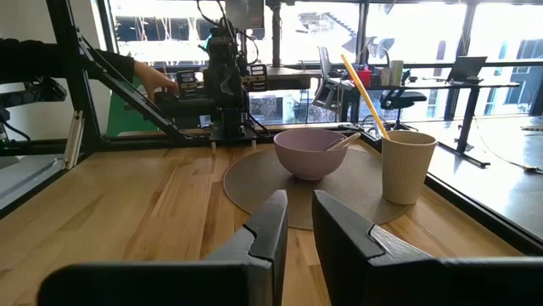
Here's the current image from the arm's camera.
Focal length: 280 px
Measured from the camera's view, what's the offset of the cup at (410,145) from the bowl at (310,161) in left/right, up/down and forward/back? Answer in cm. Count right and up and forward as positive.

[14.3, 2.6, -7.3]

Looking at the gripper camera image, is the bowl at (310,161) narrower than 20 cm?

yes

